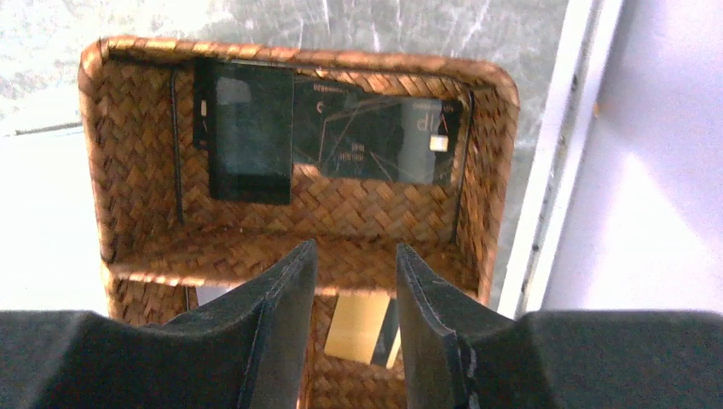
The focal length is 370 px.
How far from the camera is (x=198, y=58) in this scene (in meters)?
0.222

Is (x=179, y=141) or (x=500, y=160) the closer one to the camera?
(x=500, y=160)

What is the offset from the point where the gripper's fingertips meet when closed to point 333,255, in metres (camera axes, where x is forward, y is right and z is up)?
(0.069, -0.014, -0.012)

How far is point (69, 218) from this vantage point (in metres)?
0.247

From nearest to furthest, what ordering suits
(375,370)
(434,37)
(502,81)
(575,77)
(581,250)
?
1. (502,81)
2. (434,37)
3. (575,77)
4. (581,250)
5. (375,370)

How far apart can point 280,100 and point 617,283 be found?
24.2cm

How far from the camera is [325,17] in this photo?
0.218 m

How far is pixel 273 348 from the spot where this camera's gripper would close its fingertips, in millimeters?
70

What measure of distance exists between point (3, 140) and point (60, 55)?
0.069 meters

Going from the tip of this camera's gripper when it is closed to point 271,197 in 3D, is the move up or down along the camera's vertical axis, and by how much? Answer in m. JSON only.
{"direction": "up", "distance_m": 0.022}

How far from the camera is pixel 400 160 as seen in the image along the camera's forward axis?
0.239m

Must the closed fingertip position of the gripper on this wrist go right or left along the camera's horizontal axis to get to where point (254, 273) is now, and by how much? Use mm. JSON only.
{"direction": "left", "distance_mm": 52}

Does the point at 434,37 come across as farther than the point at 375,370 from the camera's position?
No

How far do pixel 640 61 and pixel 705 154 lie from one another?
0.239 feet

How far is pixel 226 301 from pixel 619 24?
28.4cm

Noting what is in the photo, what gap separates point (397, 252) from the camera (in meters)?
0.130

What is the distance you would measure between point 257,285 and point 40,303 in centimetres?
28.5

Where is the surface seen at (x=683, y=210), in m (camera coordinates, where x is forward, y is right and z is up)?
(0.196, 0.169, -0.004)

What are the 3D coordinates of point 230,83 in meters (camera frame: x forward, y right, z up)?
(0.226, -0.085, 0.073)

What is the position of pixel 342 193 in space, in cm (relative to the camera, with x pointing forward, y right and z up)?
(24.6, -1.7, 0.6)

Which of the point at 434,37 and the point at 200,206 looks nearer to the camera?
the point at 434,37

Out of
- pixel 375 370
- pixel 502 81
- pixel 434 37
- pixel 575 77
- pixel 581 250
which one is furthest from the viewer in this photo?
pixel 375 370

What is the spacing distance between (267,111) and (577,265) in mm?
240

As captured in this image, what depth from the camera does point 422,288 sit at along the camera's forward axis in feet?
0.304

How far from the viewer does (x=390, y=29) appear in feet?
0.721

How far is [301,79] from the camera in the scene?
0.739 ft

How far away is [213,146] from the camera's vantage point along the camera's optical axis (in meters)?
0.238
